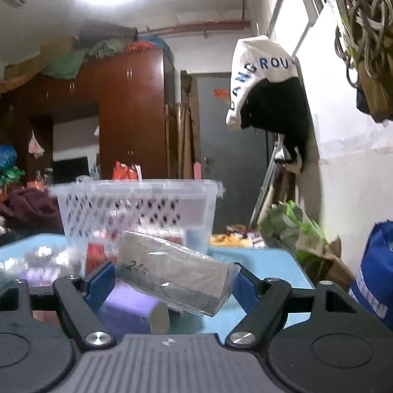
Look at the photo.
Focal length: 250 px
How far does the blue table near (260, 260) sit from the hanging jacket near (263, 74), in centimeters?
The segment joining the hanging jacket near (263, 74) and the blue table near (260, 260) has a length of 118 centimeters.
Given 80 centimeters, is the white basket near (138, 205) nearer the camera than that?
yes
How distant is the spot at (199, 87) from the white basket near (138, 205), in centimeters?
The straight-line distance between the white basket near (138, 205) and the spot at (199, 87) is 269 centimeters.
